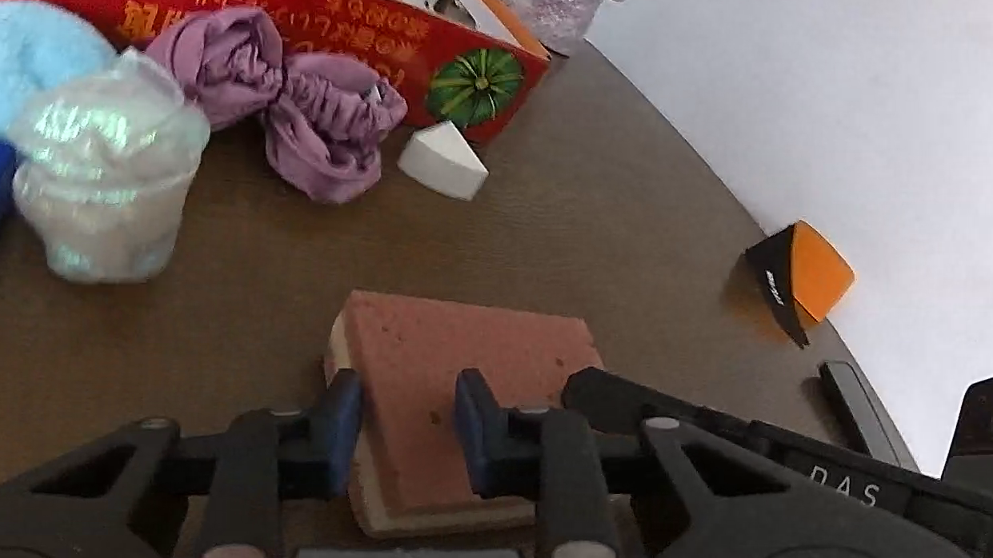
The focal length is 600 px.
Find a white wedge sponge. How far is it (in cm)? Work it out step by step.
Pixel: (444, 164)
Endpoints: (411, 137), (483, 185)
Apparent size = √((483 - 411)² + (185 - 137)²) = 87 px
Actual size ≈ 4.5 cm
Depth = focal length × actual size / apparent size = 600 × 4.5 / 87 = 31.0 cm
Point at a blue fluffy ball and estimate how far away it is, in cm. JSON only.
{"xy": [8, 64], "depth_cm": 16.8}
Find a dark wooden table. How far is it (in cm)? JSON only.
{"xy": [576, 216], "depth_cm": 37.1}
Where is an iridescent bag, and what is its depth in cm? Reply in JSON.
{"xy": [108, 176], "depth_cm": 14.6}
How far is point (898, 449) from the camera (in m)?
0.386
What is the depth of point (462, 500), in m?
0.143
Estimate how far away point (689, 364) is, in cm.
31.2
